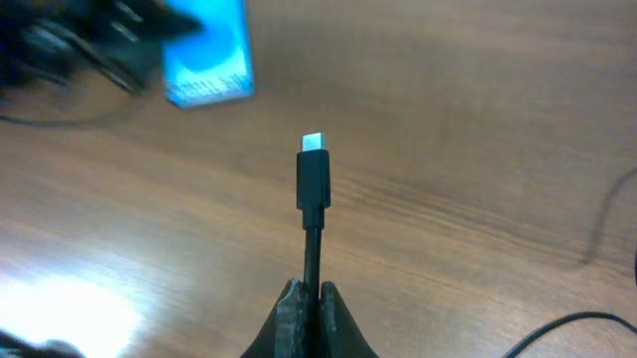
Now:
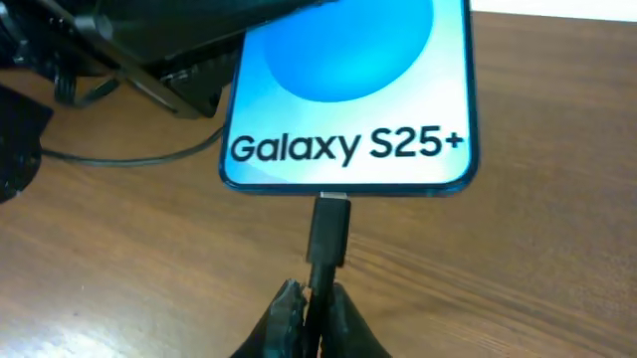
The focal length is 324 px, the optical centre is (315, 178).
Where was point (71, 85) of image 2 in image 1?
moved
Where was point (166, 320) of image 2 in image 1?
[180, 237]
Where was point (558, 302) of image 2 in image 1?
[474, 205]
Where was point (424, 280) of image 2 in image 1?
[379, 196]
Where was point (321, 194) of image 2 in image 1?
moved
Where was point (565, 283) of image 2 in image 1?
[481, 192]
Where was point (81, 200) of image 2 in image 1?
[89, 147]
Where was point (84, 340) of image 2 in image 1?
[115, 256]
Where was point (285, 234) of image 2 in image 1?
[270, 166]
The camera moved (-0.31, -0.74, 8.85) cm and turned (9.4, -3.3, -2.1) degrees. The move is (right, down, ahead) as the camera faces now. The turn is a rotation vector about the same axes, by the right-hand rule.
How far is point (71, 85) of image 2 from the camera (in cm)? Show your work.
Same point in image 1: it moved, so can't triangulate
Estimated depth ~ 15.7 cm
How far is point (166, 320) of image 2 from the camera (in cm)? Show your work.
Same point in image 1: (180, 237)
Lens distortion: small
Corrected for the turn = (180, 237) rotated by (-9.4, 3.3, 2.1) degrees = (193, 287)
Shift in y = 287 - 320 = -33 px
Pixels from centre = 287 - 178 = 109 px
Depth = (focal length * move down - pixels from centre * move ahead) / shift = (324 * (-0.74) - 109 * 8.85) / (-33) = (-239.76 - 964.65) / (-33) = -1204.41 / (-33) = 36.5 cm
